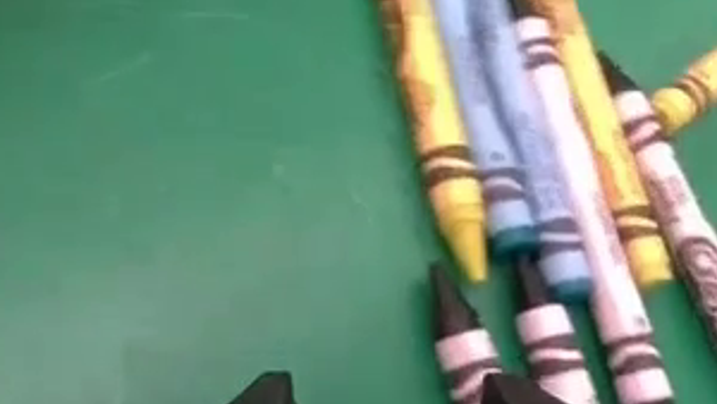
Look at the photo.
**Based on this photo, what's the distance between the surface at [170, 51] and the grey crayon near [457, 328]? [inches] Answer in a sentence.**
My estimate is 2.7 inches.

**What's the camera depth reading for the grey crayon near [457, 328]? [inches] Answer in a sentence.**
The camera is 4.9 inches from the grey crayon near [457, 328].

**Range to the surface at [259, 170]? [inches] Tell me briefly.**
Close to 5.2 inches.

**If I'm looking through this camera, how far away is the surface at [158, 323]? [inches] Tell me briefly.**
Around 4.6 inches.

